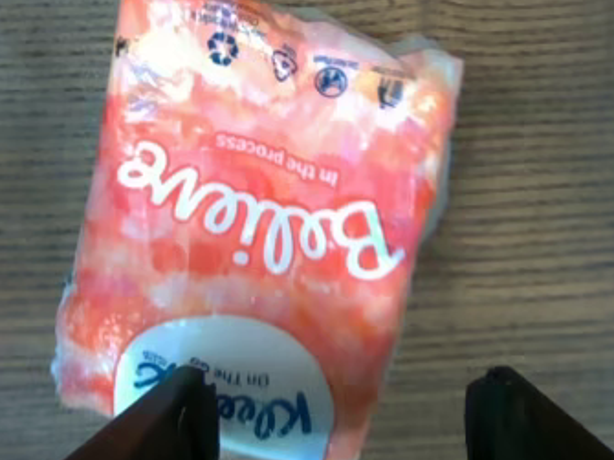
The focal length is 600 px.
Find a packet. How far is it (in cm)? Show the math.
Pixel: (272, 158)
Edge pixels: (206, 373), (304, 14)
Apparent size = sqrt((304 - 206)^2 + (373 - 14)^2) = 372 px
Real size ≈ 5.8 cm
Depth = focal length * real size / apparent size = 600 * 5.8 / 372 = 9.4 cm
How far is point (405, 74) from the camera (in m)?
0.087
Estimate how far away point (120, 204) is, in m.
0.091
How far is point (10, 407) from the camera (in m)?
0.126
